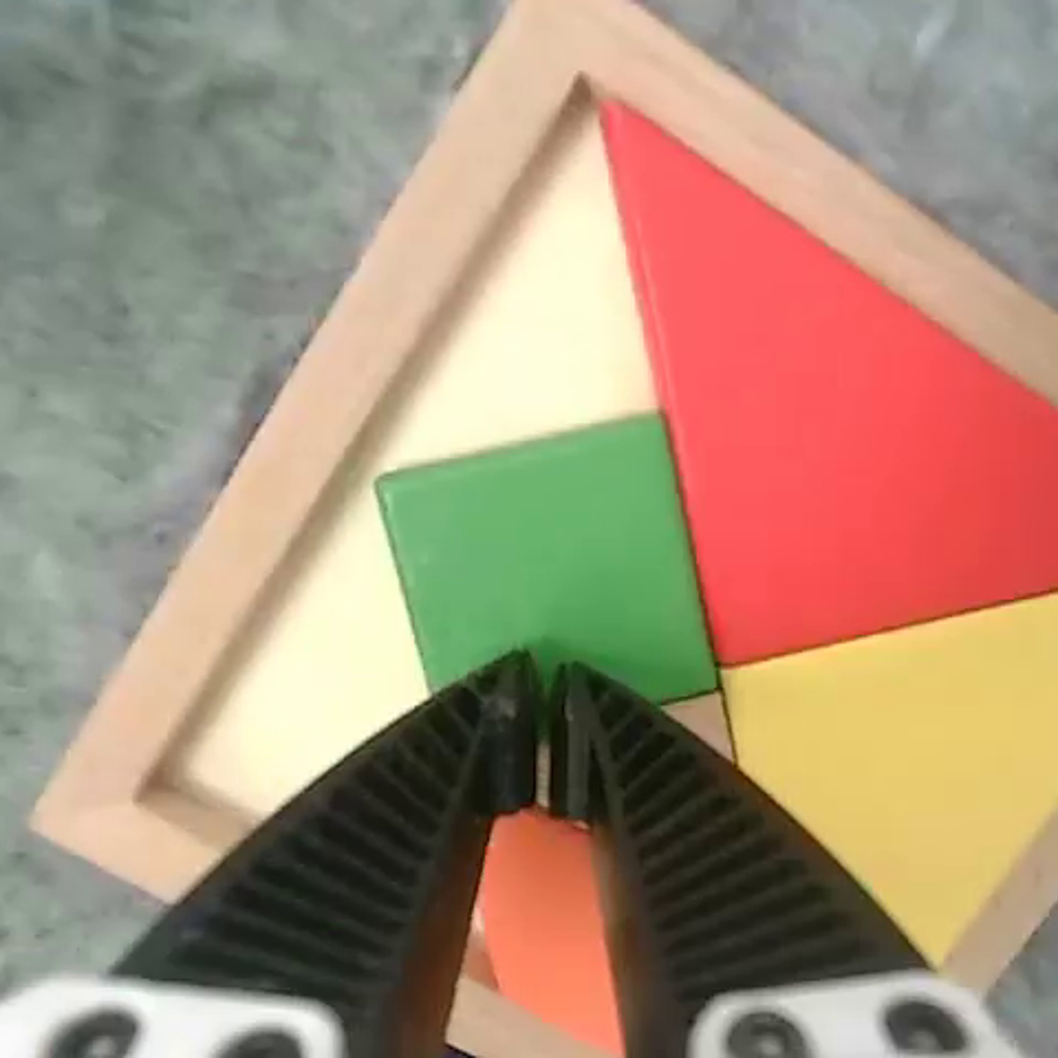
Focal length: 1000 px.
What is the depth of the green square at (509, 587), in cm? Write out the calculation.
Actual size ≈ 3.5 cm
Edge pixels: (407, 609), (689, 550)
Apparent size = sqrt((689 - 407)^2 + (609 - 550)^2) = 288 px
Depth = focal length * actual size / apparent size = 1000 * 3.5 / 288 = 12.2 cm
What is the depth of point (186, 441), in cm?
12.6
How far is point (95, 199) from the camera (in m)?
0.121
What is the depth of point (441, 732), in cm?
10.9
